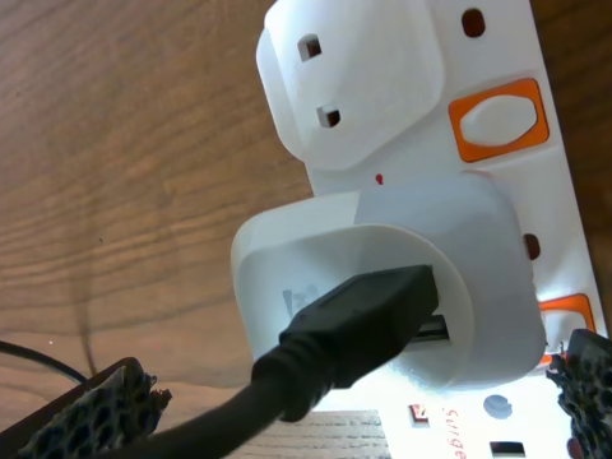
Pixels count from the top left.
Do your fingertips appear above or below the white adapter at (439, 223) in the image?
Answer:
Below
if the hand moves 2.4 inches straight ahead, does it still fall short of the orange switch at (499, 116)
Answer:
Nope
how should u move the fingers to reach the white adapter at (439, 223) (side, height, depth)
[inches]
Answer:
0.7 inches right; 1.6 inches up; 0.1 inches back
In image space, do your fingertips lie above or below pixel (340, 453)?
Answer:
Above
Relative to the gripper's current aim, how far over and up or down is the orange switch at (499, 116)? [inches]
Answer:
1.5 inches right; 2.1 inches up
